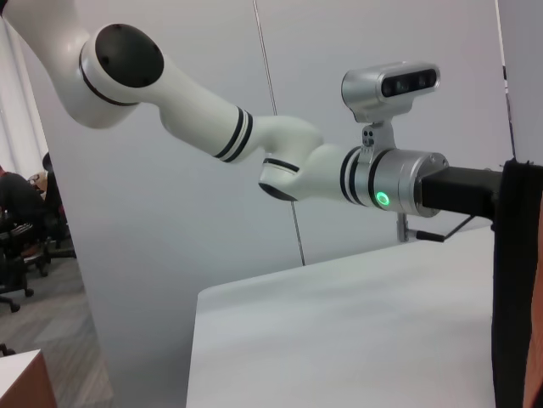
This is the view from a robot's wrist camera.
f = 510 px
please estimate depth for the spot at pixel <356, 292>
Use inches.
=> 28.3 in.
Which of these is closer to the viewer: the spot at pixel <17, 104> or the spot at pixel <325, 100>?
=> The spot at pixel <325, 100>.
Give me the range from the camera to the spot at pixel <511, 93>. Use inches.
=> 35.3 in.
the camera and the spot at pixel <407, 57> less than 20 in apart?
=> No.
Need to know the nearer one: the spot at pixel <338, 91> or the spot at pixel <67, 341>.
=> The spot at pixel <338, 91>.
